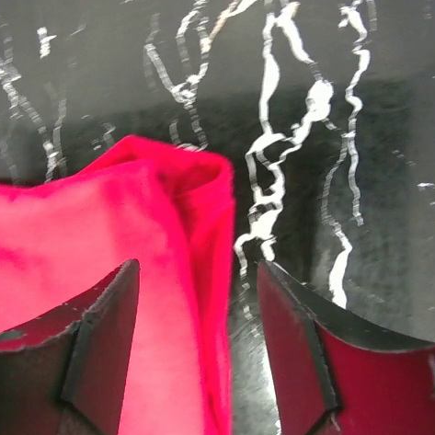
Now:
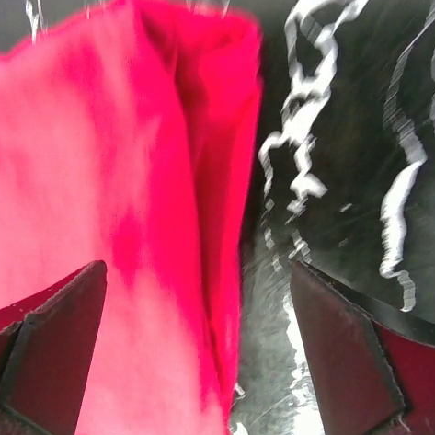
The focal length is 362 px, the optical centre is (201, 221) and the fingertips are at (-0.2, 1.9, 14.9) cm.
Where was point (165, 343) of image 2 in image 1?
[173, 408]
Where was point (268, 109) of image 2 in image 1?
[239, 218]
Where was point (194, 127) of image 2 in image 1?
[189, 234]
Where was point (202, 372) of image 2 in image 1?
[203, 430]
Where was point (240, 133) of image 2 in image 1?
[221, 233]
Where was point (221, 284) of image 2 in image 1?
[216, 352]
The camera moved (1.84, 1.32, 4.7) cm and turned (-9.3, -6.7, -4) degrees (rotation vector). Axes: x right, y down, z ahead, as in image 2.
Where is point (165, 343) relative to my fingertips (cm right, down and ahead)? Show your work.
Match in image 1: (173, 408)
Lens distortion: small
Corrected for the turn = (173, 408) rotated by (9.3, 6.7, 4) degrees = (206, 337)
Parallax in x = 206 - 165 = 41 px
Pixels from centre = 206 - 201 = 5 px
Depth = (focal length * move right - pixels from centre * move ahead) / parallax = (362 * 1.84 - 5 * 4.7) / 41 = (666.08 - 23.5) / 41 = 642.58 / 41 = 15.7 cm
Right of the camera = (x - centre x) * depth / focal length = (165 - 201) * 15.7 / 362 = -1.6 cm
Down from the camera = (y - centre y) * depth / focal length = (343 - 221) * 15.7 / 362 = 5.3 cm
From the fingertips = (right, down, depth) - fingertips = (-1.6, 5.3, 15.7) - (-0.2, 1.9, 14.9) = (-1.4, 3.4, 0.8) cm
Is that point where the fingertips would close? no
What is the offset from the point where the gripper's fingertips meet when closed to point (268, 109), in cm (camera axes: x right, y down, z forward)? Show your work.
Match in image 1: (239, 218)
Lens distortion: small
Corrected for the turn = (239, 218) rotated by (9.3, 6.7, 4) degrees = (286, 162)
Parallax in y = 162 - 109 = 53 px
Pixels from centre = 162 - 221 = -59 px
Depth = (focal length * move down - pixels from centre * move ahead) / parallax = (362 * 1.32 - (-59) * 4.7) / 53 = (477.84 - (-277.3)) / 53 = 755.14 / 53 = 14.2 cm
Right of the camera = (x - centre x) * depth / focal length = (268 - 201) * 14.2 / 362 = 2.6 cm
Down from the camera = (y - centre y) * depth / focal length = (109 - 221) * 14.2 / 362 = -4.4 cm
From the fingertips = (right, down, depth) - fingertips = (2.6, -4.4, 14.2) - (-0.2, 1.9, 14.9) = (2.8, -6.3, -0.7) cm
Is that point where the fingertips would close? no
